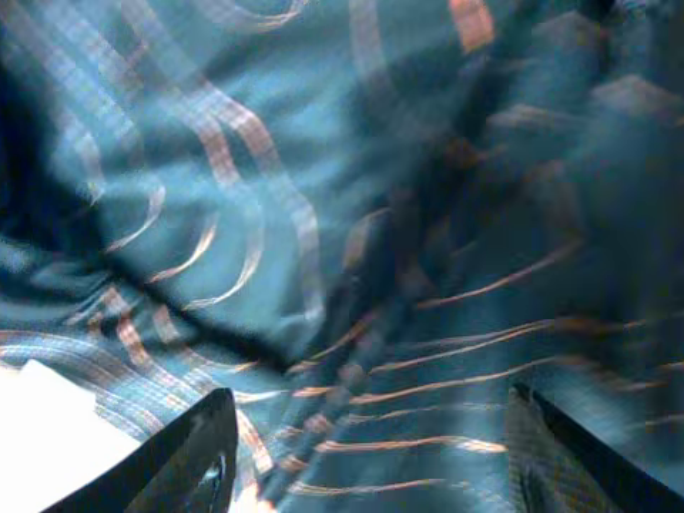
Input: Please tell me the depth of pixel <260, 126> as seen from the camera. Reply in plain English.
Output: I'd estimate 10.8 centimetres.
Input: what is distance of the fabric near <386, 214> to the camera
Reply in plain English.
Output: Around 11.0 centimetres.
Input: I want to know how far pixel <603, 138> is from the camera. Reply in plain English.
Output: Pixel <603, 138> sits about 9.5 centimetres away.
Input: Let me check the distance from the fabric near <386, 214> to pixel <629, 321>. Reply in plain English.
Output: Best guess: 6.3 centimetres.
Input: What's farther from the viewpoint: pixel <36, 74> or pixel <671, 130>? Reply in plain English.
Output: Probably pixel <36, 74>.
